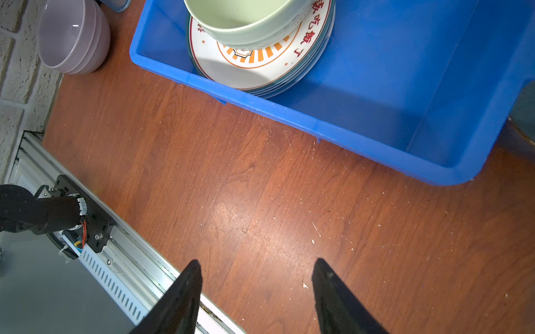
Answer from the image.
- Is the bin seen at (376, 86) within a radius of 4.2 inches around the gripper fingertips? (yes/no)
- No.
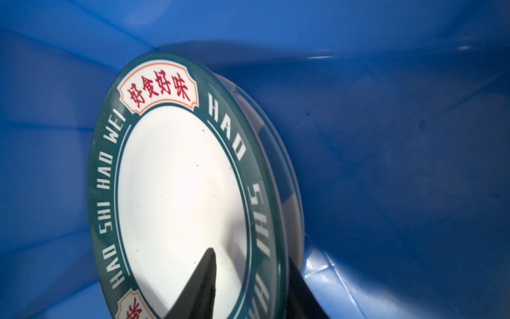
- Is the teal-rimmed lettered plate seen at (176, 179) within a radius of 1.4 inches around the gripper fingertips? (yes/no)
- No.
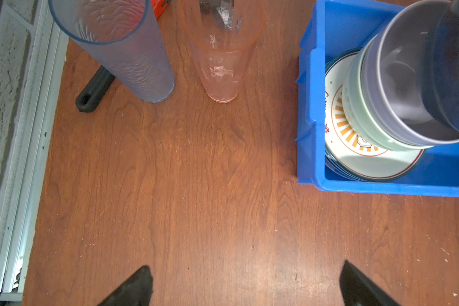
- Is the pale green bowl seen at (357, 104) within a radius of 4 inches around the gripper fingertips? (yes/no)
- No.
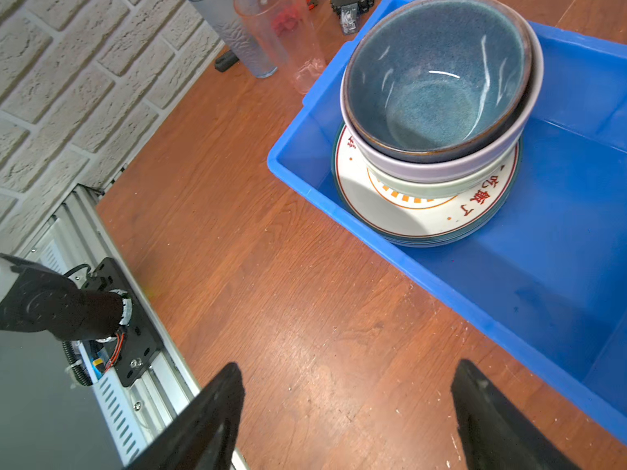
- Is the dark blue bowl seen at (433, 76) within a radius of 20 inches around the gripper fingertips? (yes/no)
- Yes.
